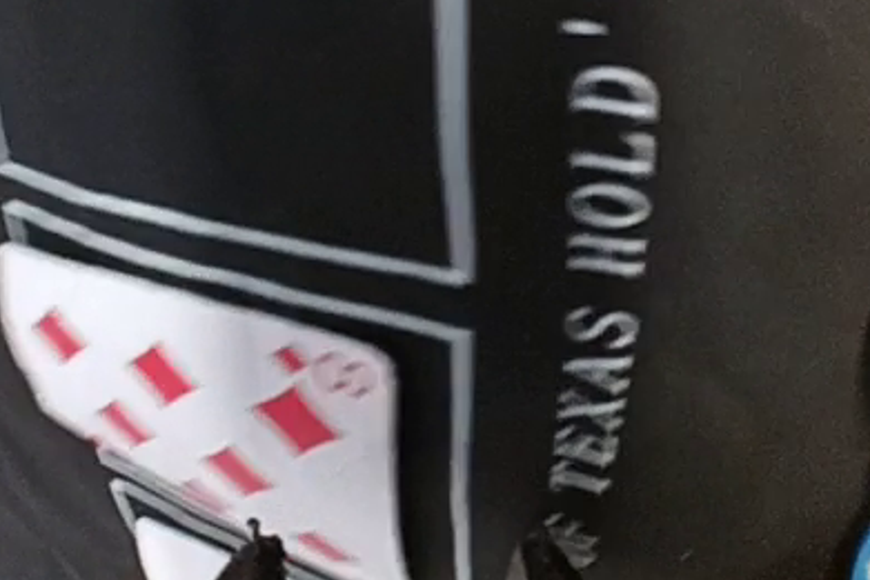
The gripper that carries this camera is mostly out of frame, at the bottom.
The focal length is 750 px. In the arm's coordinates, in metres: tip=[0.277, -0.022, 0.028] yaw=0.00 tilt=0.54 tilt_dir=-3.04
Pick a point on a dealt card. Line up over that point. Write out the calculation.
Dealt card: at (259, 414)
Going straight down, the gripper lands at: (443, 513)
Offset right in the image ≈ -0.031 m
Offset up in the image ≈ 0.007 m
Image right, in the arm's axes = (cos(yaw), sin(yaw)) = (cos(0.00), sin(0.00)) = (1.000, 0.000)
Image up, in the arm's axes = (-sin(yaw), cos(yaw)) = (0.000, 1.000)
Move = offset right * image right + offset up * image up = -0.031 * (1.000, 0.000) + 0.007 * (0.000, 1.000) = (-0.031, 0.007) m
Goal = tip + move = (0.277, -0.022) + (-0.031, 0.007) = (0.246, -0.015) m
Distance to move = sqrt((-0.031)^2 + 0.007^2) = 0.032 m
Lined up before moving (within 0.02 m)? 0.032 >= 0.02, so no
